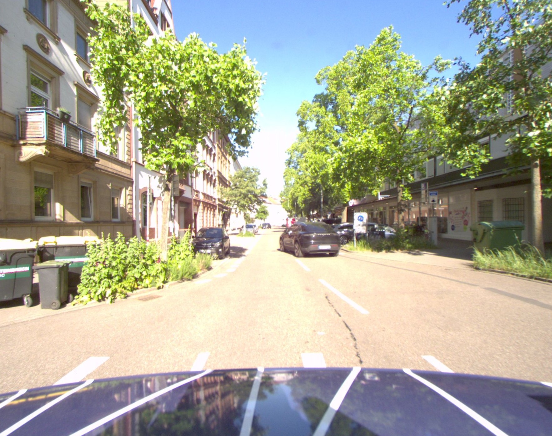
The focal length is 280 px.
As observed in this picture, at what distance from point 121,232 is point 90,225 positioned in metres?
2.68

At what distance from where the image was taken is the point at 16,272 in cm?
515

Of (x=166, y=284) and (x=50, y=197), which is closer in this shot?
(x=166, y=284)

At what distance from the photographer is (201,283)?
8330mm

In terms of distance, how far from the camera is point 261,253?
16.0 meters

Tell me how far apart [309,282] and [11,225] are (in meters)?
9.06

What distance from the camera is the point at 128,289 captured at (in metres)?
6.37

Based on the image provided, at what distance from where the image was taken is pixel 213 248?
1247 cm

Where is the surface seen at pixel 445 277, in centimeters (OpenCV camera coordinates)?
(525, 187, 913)

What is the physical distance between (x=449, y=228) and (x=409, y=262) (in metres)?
12.5

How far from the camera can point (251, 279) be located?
28.6 feet

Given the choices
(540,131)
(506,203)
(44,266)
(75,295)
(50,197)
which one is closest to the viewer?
(44,266)

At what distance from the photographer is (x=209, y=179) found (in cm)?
3473

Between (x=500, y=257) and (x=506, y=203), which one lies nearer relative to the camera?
(x=500, y=257)

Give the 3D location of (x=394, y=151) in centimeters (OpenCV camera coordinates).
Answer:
(663, -377, 1660)

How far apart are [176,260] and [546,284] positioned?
33.0 ft

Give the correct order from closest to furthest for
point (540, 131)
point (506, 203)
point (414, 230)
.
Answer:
point (540, 131) < point (506, 203) < point (414, 230)

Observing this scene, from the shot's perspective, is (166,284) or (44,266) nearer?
(44,266)

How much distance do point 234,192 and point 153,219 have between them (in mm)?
13270

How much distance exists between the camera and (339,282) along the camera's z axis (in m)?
8.18

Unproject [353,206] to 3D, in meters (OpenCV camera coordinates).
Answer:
(10.65, -1.59, 40.46)

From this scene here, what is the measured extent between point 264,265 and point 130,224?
841 centimetres

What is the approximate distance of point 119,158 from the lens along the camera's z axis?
47.8 ft
